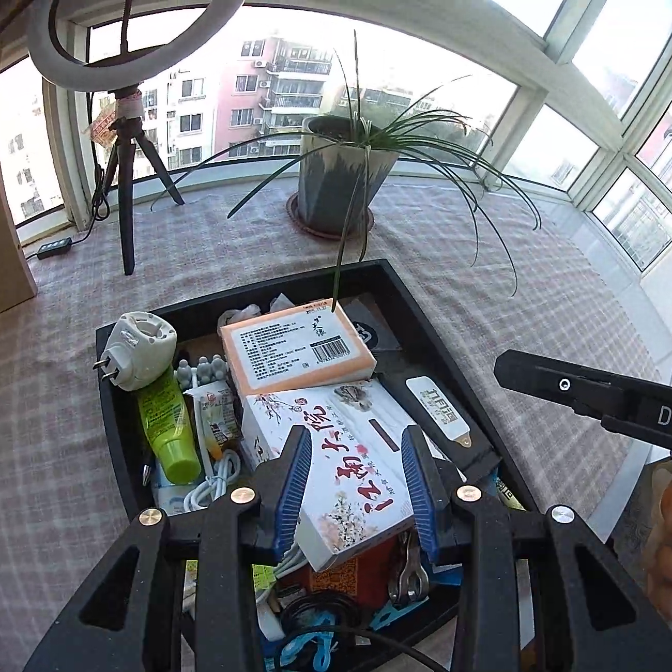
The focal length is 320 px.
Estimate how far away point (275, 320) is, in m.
0.26
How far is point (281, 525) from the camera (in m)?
0.07
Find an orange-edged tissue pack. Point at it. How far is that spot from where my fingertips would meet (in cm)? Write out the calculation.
Where the fingertips would meet: at (357, 430), depth ≈ 13.1 cm
Orange-edged tissue pack: at (296, 351), depth ≈ 24.5 cm
Forward = object depth - fingertip depth = 24.5 - 13.1 = 11.4 cm
Right of the fingertips ≈ -4.8 cm
Down from the fingertips ≈ -3.2 cm
Straight-line distance = sqrt(forward^2 + right^2 + down^2) = sqrt(11.4^2 + (-4.8)^2 + (-3.2)^2) = 12.8 cm
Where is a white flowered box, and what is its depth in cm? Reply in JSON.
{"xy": [352, 464], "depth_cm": 18.4}
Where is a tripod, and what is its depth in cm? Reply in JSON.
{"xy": [121, 170], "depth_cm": 23.5}
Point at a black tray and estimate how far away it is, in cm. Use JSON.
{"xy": [431, 330], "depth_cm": 31.9}
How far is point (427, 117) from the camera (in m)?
0.35
